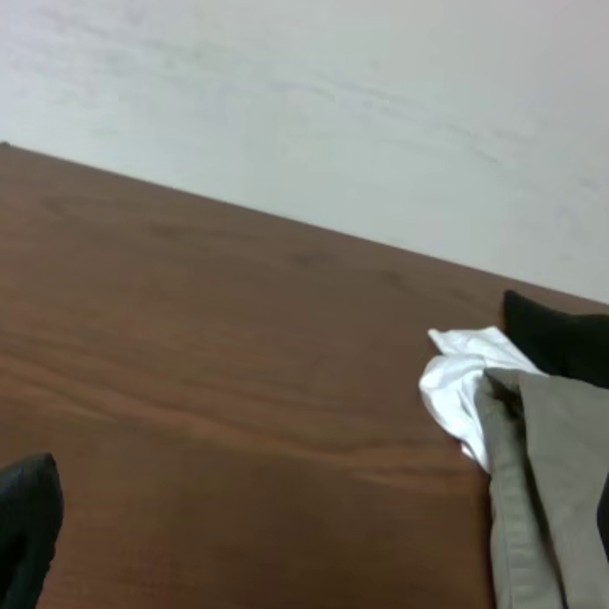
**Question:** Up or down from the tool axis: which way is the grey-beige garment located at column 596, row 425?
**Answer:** Down

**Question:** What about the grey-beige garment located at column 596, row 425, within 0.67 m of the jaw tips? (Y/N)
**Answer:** Y

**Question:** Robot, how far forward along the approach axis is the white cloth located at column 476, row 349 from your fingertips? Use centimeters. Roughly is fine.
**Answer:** 33 cm

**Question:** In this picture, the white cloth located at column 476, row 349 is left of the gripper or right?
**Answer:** Right

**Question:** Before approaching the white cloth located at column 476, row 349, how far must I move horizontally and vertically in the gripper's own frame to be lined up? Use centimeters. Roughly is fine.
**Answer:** 12 cm right, then 16 cm down

